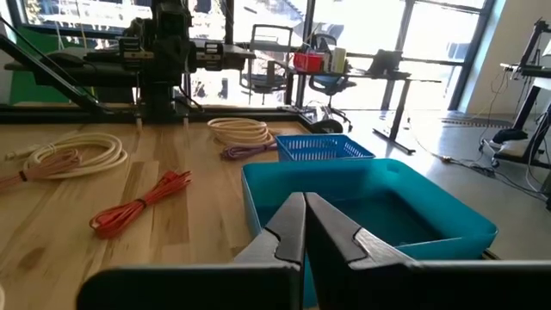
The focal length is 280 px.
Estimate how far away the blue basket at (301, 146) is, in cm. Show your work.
True size ≈ 15.0 cm
Edges: (278, 148), (360, 145)
Size in pixels = sqrt((360 - 278)^2 + (148 - 145)^2) = 82 px
Depth = focal length * true size / size in pixels = 280 * 15.0 / 82 = 51.2 cm
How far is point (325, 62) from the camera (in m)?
2.408
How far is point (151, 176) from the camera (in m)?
0.450
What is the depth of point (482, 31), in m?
4.426
